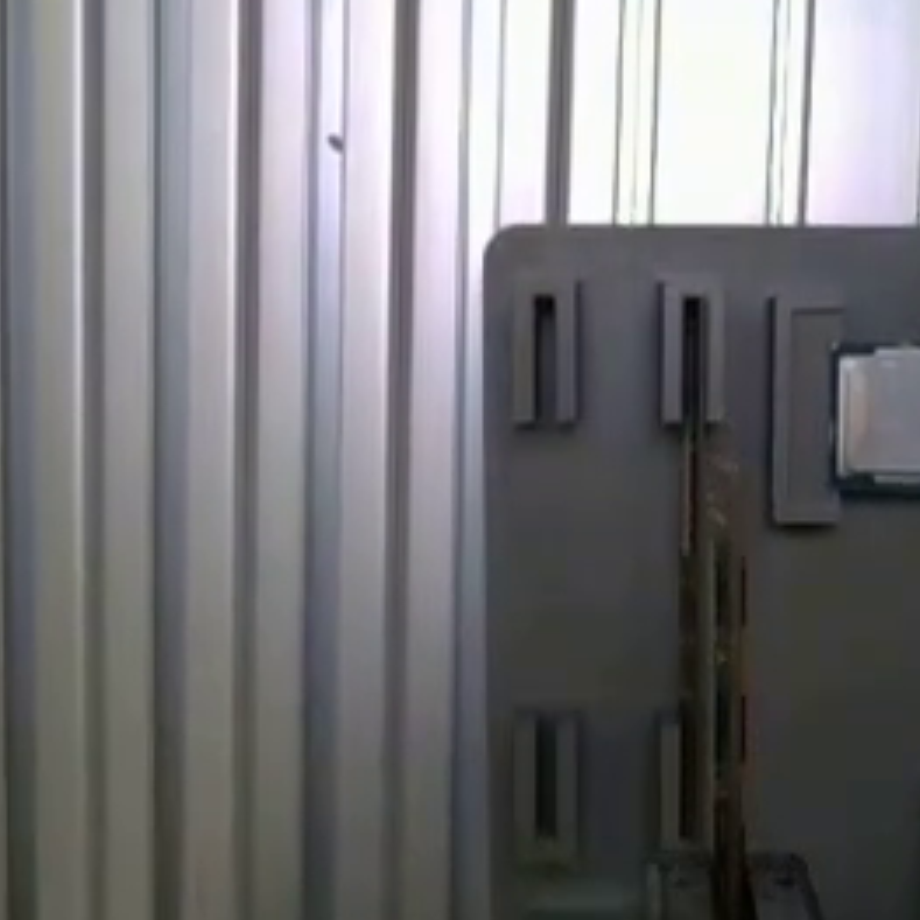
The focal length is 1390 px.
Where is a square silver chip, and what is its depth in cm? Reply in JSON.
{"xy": [897, 397], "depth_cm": 34.0}
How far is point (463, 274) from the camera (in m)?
0.355
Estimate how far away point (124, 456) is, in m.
0.359
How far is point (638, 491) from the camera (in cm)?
35.2
